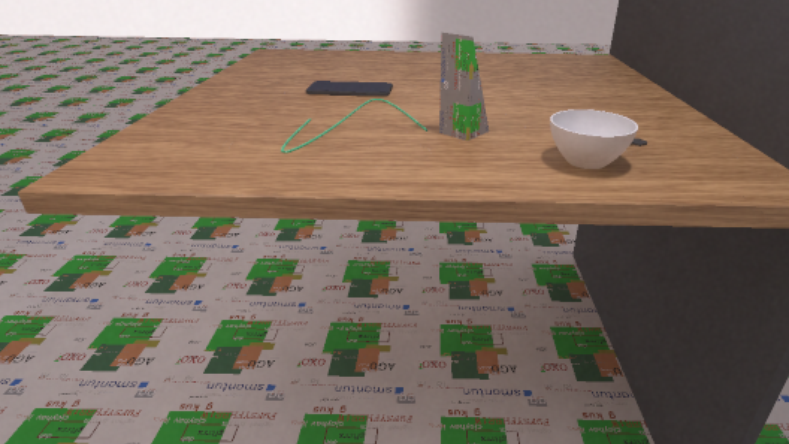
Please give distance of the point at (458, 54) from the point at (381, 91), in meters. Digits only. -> 0.271
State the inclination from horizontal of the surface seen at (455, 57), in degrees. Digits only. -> 90
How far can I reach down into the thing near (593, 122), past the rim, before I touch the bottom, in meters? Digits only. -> 0.051
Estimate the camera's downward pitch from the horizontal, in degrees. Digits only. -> 30
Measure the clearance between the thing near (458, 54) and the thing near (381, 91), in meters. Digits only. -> 0.198
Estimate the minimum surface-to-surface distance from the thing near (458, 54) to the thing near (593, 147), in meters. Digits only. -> 0.109
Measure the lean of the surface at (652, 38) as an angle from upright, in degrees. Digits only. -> 0
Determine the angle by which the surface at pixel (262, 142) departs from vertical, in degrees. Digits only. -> 90
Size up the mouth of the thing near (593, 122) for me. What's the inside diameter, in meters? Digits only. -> 0.102
